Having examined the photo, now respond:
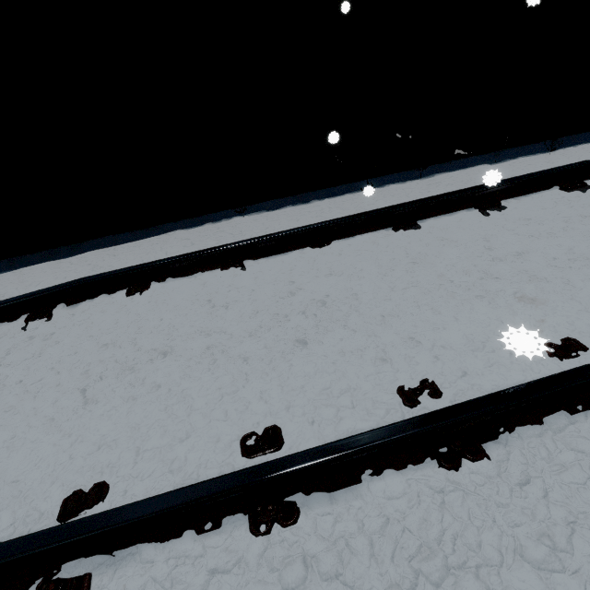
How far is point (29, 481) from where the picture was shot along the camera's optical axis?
147 centimetres

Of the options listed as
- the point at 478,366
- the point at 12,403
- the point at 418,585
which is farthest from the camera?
the point at 12,403

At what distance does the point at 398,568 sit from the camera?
109cm

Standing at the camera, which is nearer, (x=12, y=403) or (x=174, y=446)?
(x=174, y=446)

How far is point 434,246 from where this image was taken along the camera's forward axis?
267 centimetres

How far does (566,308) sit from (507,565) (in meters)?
1.54

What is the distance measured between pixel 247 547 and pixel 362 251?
2280 millimetres

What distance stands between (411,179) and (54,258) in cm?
523

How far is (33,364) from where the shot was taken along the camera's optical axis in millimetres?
2176

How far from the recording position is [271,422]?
155 cm

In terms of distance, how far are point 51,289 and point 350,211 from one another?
309 centimetres

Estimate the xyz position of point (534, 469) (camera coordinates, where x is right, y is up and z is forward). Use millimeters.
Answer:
(1019, -744, 1257)

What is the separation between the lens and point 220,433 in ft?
5.02

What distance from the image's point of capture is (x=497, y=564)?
107 centimetres

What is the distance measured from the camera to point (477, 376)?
1597 mm

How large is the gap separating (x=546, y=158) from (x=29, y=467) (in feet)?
20.2

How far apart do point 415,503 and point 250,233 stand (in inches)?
111

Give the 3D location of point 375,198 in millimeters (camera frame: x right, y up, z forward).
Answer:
(996, 1190, 3643)

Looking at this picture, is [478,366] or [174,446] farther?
[478,366]

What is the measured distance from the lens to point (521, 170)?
367 cm

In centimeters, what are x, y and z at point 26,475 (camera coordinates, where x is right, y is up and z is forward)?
(-137, -92, 150)

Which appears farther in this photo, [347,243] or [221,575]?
[347,243]

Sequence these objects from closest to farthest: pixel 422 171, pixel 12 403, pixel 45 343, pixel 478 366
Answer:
pixel 478 366 → pixel 12 403 → pixel 45 343 → pixel 422 171
